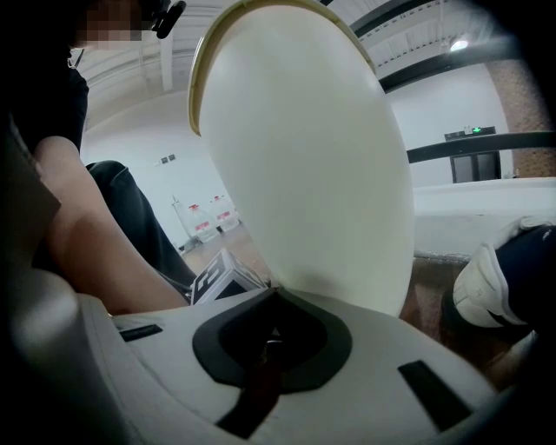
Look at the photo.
1. Find the distance between the point at (194,121) and the camera. (Unit: meters)
~0.13 metres
2. Find the distance between the point at (182,226) and the camera. (Unit: meters)
~1.79 metres
3. Find the distance between the point at (199,168) and the camera. (Unit: meters)
~1.90 metres
4. Find the distance between the point at (184,146) and the camera. (Unit: meters)
~1.77 metres
